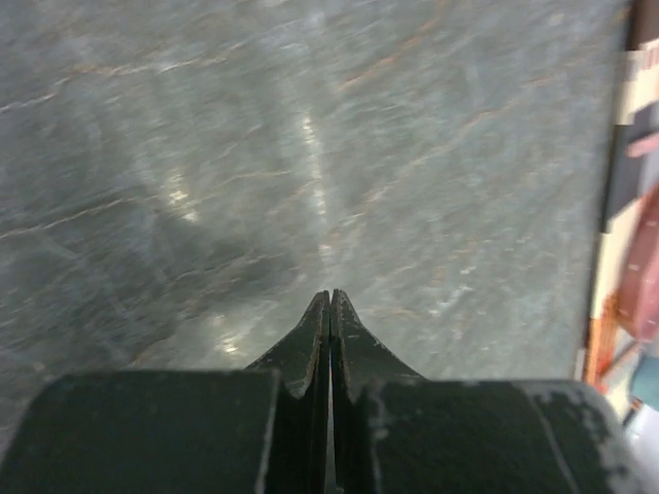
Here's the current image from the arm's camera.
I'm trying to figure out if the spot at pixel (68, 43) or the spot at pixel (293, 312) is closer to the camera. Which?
The spot at pixel (68, 43)
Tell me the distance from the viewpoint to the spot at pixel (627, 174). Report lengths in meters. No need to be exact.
Approx. 0.35 m
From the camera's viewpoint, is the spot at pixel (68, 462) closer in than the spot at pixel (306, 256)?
Yes
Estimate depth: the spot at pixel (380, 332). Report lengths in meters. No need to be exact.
Approx. 0.20 m
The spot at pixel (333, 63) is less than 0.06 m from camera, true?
No
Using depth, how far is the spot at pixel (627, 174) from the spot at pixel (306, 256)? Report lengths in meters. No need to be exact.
Approx. 0.33 m
